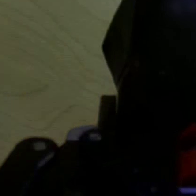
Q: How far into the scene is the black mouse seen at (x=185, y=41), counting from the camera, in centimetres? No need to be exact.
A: 14 centimetres
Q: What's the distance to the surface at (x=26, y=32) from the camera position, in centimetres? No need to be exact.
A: 23 centimetres
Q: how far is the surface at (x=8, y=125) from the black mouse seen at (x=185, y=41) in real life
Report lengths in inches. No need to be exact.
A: 6 inches
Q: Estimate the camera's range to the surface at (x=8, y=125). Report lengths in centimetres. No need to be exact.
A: 24 centimetres
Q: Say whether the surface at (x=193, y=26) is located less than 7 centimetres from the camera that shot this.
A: No
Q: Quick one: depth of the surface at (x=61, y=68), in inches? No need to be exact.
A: 10 inches
